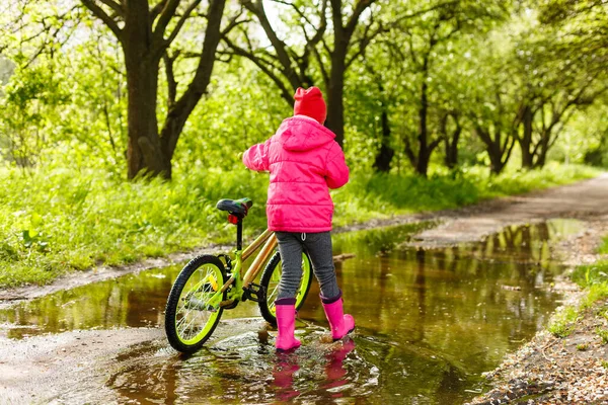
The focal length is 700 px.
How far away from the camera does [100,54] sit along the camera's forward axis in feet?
50.9

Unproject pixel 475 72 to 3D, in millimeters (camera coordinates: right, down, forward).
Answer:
(6480, -4912, 26594)

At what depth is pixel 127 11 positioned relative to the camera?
40.2 ft

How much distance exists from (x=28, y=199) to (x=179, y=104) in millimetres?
4648

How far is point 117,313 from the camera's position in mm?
6332

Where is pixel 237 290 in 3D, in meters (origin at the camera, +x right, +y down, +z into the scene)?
(-0.52, 0.69, 5.54)

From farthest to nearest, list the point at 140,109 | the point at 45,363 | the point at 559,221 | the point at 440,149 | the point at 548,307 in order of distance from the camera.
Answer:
the point at 440,149, the point at 559,221, the point at 140,109, the point at 548,307, the point at 45,363

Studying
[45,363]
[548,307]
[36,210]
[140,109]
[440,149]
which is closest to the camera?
[45,363]

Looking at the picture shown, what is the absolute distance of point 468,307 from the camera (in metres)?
7.08

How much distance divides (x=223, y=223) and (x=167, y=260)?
2.63 meters

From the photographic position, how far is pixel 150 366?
477 cm

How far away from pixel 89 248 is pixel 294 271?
4.32 metres

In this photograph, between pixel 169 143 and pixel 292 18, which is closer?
pixel 169 143

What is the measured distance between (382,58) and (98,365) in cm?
1906

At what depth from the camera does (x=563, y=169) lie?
4462cm

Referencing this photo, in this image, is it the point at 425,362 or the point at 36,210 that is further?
the point at 36,210

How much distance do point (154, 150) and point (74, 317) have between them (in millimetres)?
7146

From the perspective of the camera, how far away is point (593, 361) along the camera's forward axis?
470 centimetres

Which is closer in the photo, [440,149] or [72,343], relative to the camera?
[72,343]

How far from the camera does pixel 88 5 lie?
38.9ft

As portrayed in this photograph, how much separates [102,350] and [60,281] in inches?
110

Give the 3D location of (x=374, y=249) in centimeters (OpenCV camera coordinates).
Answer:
(112, 75, 1123)

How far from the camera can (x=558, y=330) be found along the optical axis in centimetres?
558
